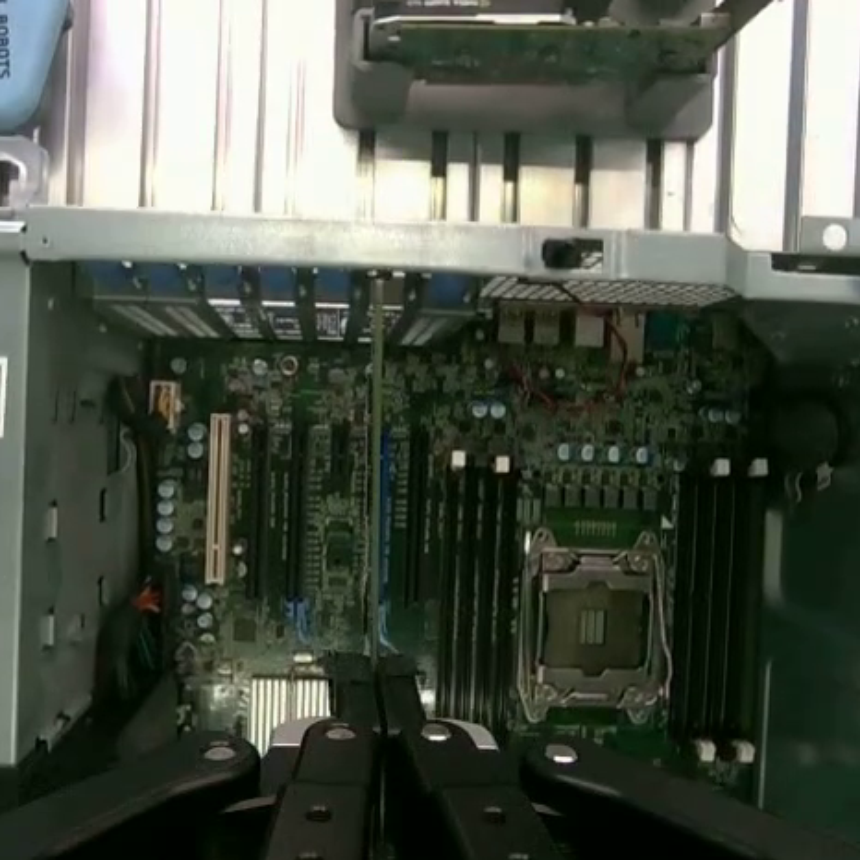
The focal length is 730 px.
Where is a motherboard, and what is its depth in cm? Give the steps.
Position in the image: (513, 506)
Opposite edges: (150, 524), (745, 548)
Span in pixels = √((745 - 150)² + (548 - 524)²) = 595 px
True span ≈ 31.2 cm
Distance = focal length · true span / span in pixels = 730 · 31.2 / 595 = 38.3 cm
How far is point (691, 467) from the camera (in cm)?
37.9
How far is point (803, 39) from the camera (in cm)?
40.2
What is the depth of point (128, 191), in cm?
39.1
